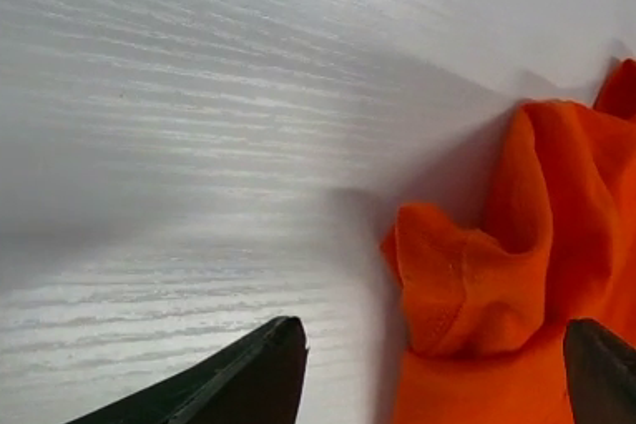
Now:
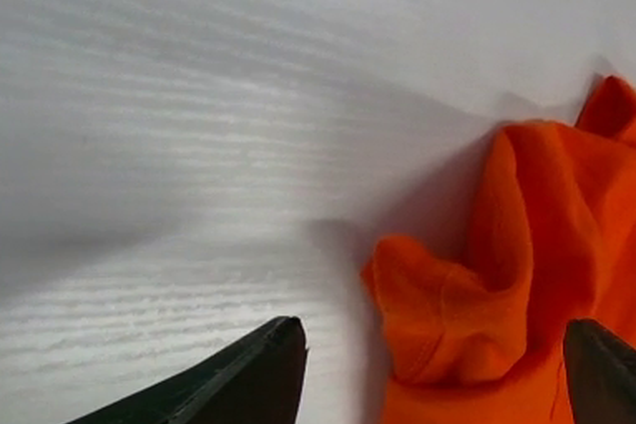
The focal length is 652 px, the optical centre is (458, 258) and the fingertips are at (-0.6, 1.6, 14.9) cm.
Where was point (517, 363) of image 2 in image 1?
[534, 334]
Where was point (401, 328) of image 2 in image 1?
[420, 297]
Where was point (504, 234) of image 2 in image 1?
[524, 205]
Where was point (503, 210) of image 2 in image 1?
[523, 182]
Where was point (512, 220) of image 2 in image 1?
[532, 192]
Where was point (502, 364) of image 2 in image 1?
[520, 335]
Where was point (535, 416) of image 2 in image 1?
[551, 392]
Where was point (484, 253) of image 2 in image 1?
[504, 222]
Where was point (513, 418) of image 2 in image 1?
[529, 392]
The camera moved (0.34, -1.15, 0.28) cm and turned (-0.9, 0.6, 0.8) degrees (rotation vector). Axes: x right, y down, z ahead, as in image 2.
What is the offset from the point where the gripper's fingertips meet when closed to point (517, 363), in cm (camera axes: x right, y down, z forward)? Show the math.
Match in image 1: (534, 334)
Lens distortion: small
Corrected for the turn = (534, 334) rotated by (0.9, -0.6, -0.8) degrees = (528, 323)
Disparity in y = 323 - 363 = -40 px
Pixels from centre = 323 - 258 = 65 px
Depth = (focal length · move down - pixels from centre · move ahead) / disparity = (652 · (-1.15) - 65 · 0.28) / (-40) = (-749.8 - 18.2) / (-40) = -768 / (-40) = 19.2 cm
Right of the camera = (x - centre x) · depth / focal length = (517 - 458) · 19.2 / 652 = 1.7 cm
Down from the camera = (y - centre y) · depth / focal length = (363 - 258) · 19.2 / 652 = 3.1 cm
From the fingertips = (right, down, depth) - fingertips = (1.7, 3.1, 19.2) - (-0.6, 1.6, 14.9) = (2.3, 1.5, 4.3) cm
Between the fingers? no
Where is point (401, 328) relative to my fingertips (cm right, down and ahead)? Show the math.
Match in image 1: (420, 297)
Lens distortion: small
Corrected for the turn = (420, 297) rotated by (0.9, -0.6, -0.8) degrees = (414, 287)
Disparity in y = 287 - 328 = -41 px
Pixels from centre = 287 - 258 = 29 px
Depth = (focal length · move down - pixels from centre · move ahead) / disparity = (652 · (-1.15) - 29 · 0.28) / (-41) = (-749.8 - 8.12) / (-41) = -757.92 / (-41) = 18.5 cm
Right of the camera = (x - centre x) · depth / focal length = (401 - 458) · 18.5 / 652 = -1.6 cm
Down from the camera = (y - centre y) · depth / focal length = (328 - 258) · 18.5 / 652 = 2.0 cm
From the fingertips = (right, down, depth) - fingertips = (-1.6, 2.0, 18.5) - (-0.6, 1.6, 14.9) = (-1.0, 0.4, 3.6) cm
Between the fingers? no
